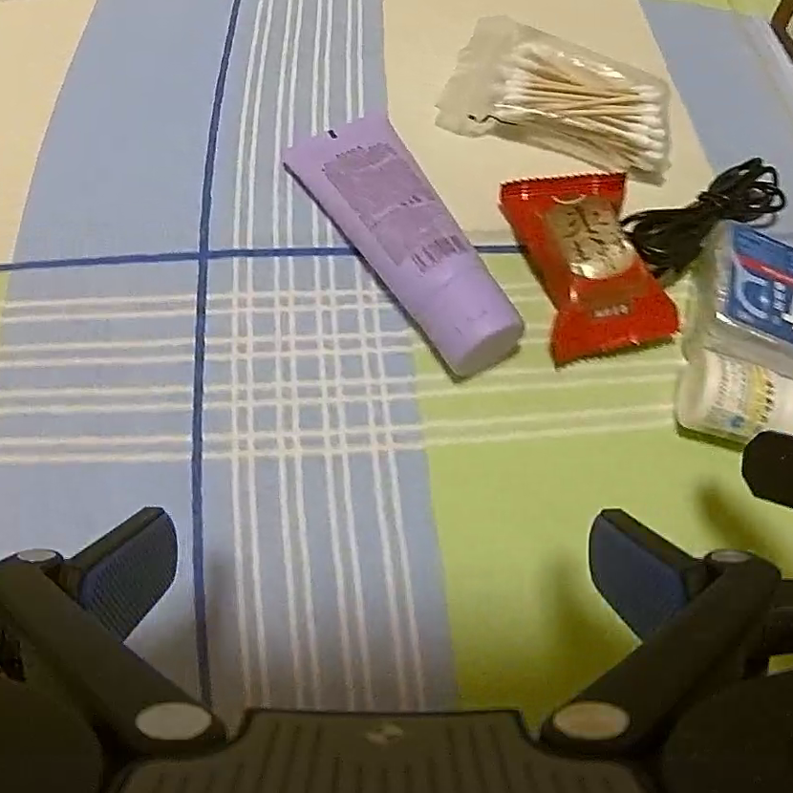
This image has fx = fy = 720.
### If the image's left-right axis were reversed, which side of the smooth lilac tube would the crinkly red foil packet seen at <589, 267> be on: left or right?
left

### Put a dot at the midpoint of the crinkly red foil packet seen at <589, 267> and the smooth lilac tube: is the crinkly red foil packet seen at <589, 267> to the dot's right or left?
right

